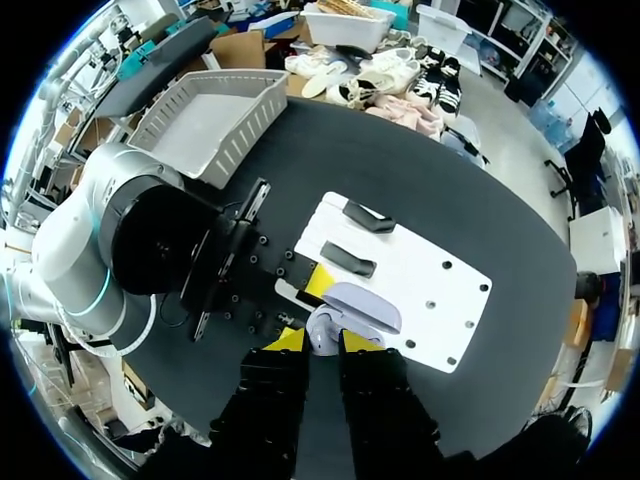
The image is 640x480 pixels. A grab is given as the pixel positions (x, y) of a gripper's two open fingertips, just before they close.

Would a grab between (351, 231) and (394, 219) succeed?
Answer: No

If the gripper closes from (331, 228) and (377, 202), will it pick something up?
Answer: Yes

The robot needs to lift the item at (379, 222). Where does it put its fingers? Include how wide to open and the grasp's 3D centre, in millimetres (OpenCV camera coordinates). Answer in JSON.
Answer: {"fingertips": [[360, 235], [373, 208]], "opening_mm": 42, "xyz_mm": [56, -39, 276]}

